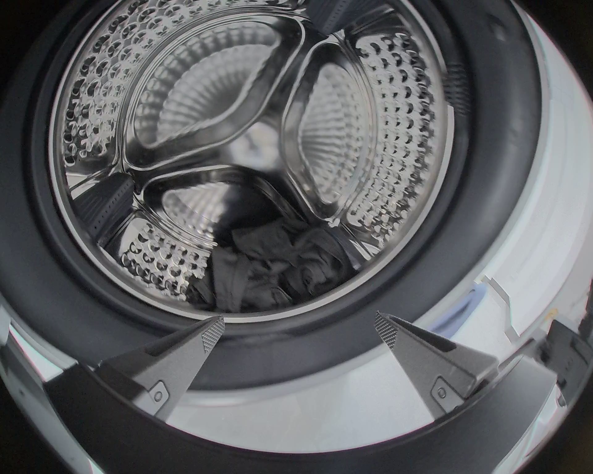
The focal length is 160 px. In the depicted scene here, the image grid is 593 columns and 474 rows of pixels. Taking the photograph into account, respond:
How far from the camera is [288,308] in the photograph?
181 mm

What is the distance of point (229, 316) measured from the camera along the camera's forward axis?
0.512 feet

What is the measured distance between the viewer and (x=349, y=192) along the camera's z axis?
1.130 feet

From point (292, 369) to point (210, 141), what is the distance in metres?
0.318

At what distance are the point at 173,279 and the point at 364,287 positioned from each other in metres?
0.290

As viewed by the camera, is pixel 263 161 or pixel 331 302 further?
pixel 263 161

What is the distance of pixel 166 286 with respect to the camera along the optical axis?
207mm

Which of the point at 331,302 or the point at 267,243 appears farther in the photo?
the point at 267,243

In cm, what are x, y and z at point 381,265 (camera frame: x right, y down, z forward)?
(10.2, 3.4, 17.6)

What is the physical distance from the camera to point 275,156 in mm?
251

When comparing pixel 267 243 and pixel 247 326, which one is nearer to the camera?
pixel 247 326

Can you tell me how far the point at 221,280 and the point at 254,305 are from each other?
51 millimetres

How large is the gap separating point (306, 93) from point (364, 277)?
28.8 cm

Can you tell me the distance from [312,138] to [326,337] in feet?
0.983

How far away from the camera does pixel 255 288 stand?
19.0 centimetres

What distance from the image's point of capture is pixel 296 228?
22.1 cm

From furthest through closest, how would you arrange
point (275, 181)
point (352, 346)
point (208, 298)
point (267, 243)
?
point (275, 181)
point (267, 243)
point (208, 298)
point (352, 346)

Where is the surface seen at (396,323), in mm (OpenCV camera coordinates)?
(56, 49, 74)

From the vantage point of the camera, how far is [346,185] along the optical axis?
348mm

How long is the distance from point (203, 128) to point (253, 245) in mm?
200

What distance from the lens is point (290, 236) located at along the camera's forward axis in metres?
0.211

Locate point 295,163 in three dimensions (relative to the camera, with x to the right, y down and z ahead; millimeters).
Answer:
(-2, -129, 267)

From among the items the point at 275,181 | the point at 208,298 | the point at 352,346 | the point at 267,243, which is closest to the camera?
the point at 352,346
